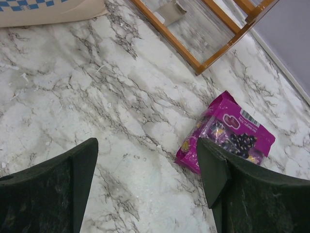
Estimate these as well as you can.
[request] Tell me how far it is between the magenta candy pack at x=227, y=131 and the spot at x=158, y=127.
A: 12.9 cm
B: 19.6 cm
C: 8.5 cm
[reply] A
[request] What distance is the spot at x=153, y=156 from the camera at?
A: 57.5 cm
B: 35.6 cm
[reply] B
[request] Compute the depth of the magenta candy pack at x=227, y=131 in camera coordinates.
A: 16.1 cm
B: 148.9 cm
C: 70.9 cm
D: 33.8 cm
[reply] D
